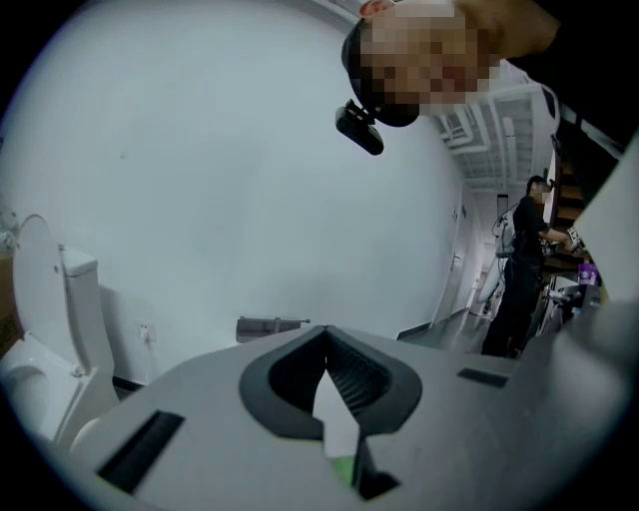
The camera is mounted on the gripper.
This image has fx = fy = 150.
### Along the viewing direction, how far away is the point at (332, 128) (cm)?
The point at (332, 128) sits about 57.7 centimetres away.

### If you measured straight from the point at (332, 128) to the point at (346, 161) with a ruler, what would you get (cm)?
Close to 17.2 centimetres.

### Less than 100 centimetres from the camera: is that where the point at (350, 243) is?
Yes

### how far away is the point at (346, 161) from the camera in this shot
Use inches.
It's roughly 25.2 inches from the lens.

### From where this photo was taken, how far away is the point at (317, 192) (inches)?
23.3 inches.

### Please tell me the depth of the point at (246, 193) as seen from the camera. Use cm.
Somewhere near 46.6 centimetres.

